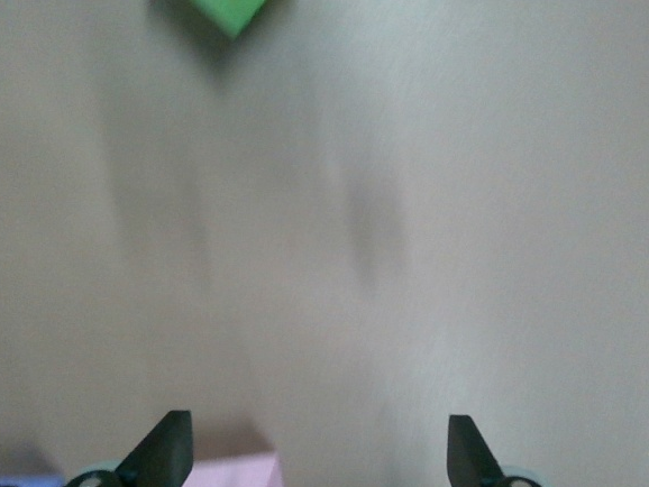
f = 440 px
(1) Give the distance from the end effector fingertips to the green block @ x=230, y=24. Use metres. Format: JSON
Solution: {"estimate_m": 0.22}
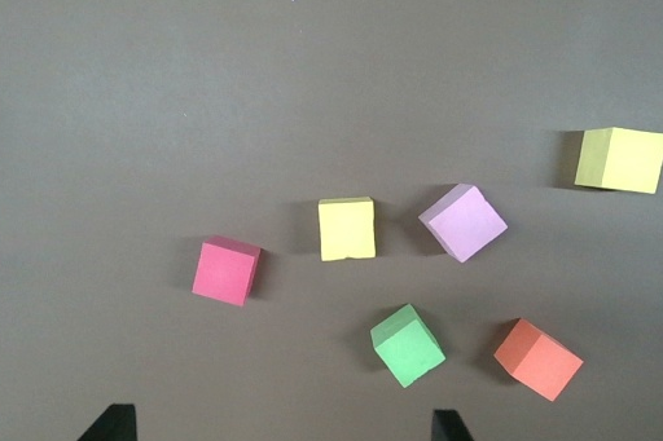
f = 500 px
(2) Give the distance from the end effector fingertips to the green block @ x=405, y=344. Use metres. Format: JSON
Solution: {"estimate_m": 0.42}
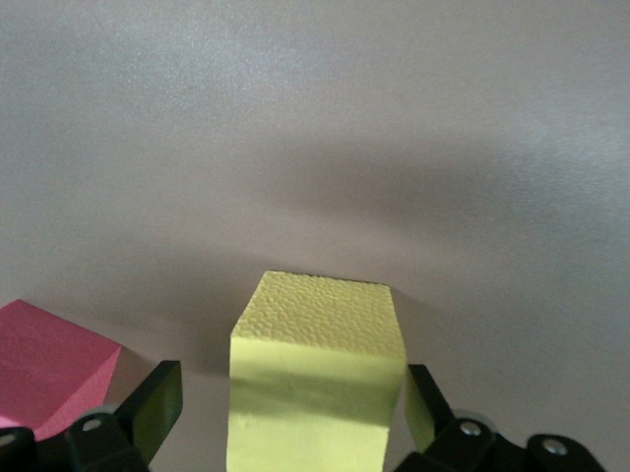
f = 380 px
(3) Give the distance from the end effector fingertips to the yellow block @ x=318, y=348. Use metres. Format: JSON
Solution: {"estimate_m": 0.05}
